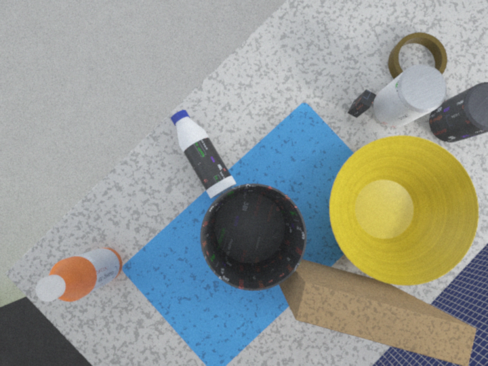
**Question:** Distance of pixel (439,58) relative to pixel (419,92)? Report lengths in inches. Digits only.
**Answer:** 6

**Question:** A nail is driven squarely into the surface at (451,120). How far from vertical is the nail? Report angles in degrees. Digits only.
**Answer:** 90

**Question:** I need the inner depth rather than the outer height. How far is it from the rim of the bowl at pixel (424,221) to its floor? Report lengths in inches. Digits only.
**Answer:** 3

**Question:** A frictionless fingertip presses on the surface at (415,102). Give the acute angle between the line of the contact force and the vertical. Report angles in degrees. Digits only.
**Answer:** 1

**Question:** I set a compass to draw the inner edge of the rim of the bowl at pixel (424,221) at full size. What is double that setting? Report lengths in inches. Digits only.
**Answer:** 9

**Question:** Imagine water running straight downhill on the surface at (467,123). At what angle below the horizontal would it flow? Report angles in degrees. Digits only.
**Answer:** 89

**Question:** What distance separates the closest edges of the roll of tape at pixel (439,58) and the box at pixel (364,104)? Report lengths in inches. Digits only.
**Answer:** 3

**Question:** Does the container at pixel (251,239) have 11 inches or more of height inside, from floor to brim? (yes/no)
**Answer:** No

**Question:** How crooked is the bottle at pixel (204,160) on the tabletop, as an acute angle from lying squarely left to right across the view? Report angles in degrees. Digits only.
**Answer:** 59

